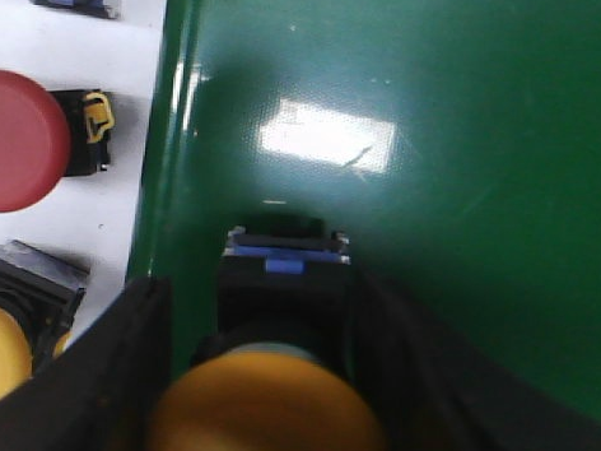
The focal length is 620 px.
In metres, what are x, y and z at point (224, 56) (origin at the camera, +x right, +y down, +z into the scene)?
(-0.021, -0.046, 0.167)

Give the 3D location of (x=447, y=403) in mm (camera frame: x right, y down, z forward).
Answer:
(19, 23, 85)

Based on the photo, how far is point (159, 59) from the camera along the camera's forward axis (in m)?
0.17

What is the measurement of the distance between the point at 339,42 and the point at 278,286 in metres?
0.08

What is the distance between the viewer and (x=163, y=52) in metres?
0.17

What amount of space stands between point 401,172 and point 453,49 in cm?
3.7

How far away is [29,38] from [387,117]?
0.455 feet

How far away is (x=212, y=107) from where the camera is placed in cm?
16.9

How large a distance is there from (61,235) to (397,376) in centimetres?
17.6

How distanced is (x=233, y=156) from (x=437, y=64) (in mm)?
62

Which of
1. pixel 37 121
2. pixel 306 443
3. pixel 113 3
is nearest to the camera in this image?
pixel 306 443

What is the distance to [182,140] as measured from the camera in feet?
0.56

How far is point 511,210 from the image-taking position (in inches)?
7.22

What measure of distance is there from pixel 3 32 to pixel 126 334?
0.17 m

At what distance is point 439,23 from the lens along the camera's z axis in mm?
171

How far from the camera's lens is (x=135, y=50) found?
227 mm

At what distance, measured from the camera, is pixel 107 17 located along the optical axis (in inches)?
8.55

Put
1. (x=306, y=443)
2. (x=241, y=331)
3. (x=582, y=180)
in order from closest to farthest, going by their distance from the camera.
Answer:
(x=306, y=443)
(x=241, y=331)
(x=582, y=180)

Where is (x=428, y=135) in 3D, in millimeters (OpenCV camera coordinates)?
(36, -25, 177)

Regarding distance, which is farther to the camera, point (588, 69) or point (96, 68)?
point (96, 68)

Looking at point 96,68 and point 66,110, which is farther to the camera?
point 96,68

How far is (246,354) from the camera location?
100mm

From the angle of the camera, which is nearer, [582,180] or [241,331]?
[241,331]
